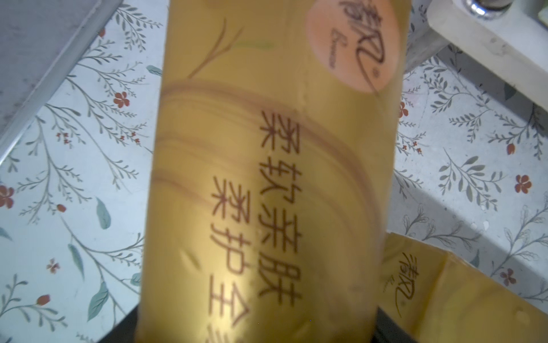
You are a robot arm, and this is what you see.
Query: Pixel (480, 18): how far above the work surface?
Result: 2.6 in.
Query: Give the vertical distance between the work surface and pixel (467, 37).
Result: 2.3 in.
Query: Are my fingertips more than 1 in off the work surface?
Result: Yes.
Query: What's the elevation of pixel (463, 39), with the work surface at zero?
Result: 2.2 in.
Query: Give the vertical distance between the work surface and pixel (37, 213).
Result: 0.0 in.
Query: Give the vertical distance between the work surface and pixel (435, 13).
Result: 2.2 in.
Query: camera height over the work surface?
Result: 6.6 in.
